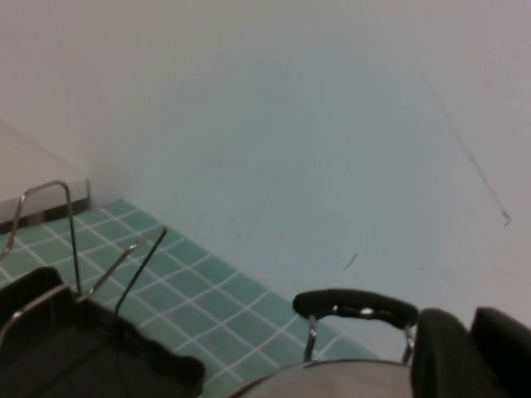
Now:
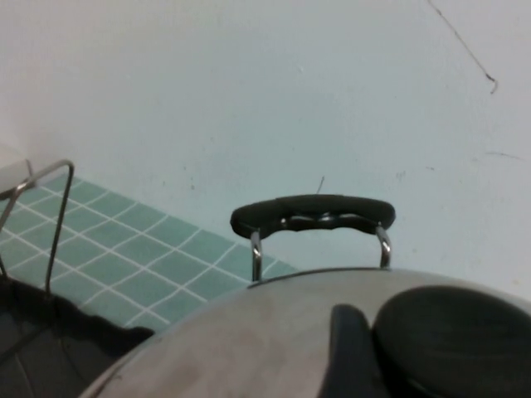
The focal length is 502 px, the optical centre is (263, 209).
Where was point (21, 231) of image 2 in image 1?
[85, 250]
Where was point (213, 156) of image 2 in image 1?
[262, 215]
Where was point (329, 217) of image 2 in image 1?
[369, 311]
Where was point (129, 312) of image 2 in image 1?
[177, 341]
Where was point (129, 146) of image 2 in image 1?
[187, 189]
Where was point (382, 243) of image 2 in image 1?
[408, 339]
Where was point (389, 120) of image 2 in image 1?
[420, 223]
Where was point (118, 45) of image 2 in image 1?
[196, 108]
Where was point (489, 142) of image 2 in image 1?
[500, 259]
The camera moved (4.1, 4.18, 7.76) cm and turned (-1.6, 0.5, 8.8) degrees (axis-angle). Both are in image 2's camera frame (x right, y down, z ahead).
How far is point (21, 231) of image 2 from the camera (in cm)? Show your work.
In image 1: (85, 250)
Lens distortion: small
Without the rotation = (85, 250) rotated by (1.6, -0.5, -8.8) degrees = (88, 263)
Disparity in x = 88 − 21 = 67 px
Pixels from centre = 88 − 263 = -175 px
Depth = (focal length × move right − pixels from centre × move ahead) ÷ disparity = (502 × 4.1 − (-175) × 7.76) ÷ 67 = (2058.2 − (-1358)) ÷ 67 = 3416.2 ÷ 67 = 51.0 cm
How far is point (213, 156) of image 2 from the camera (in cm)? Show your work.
In image 1: (262, 215)
Lens distortion: small
Without the rotation = (262, 215) rotated by (1.6, -0.5, -8.8) degrees = (257, 201)
Disparity in y = 201 − 156 = 45 px
Pixels from centre = 201 − 209 = -8 px
Depth = (focal length × move down − pixels from centre × move ahead) ÷ disparity = (502 × 4.18 − (-8) × 7.76) ÷ 45 = (2098.36 − (-62.08)) ÷ 45 = 2160.44 ÷ 45 = 48.0 cm
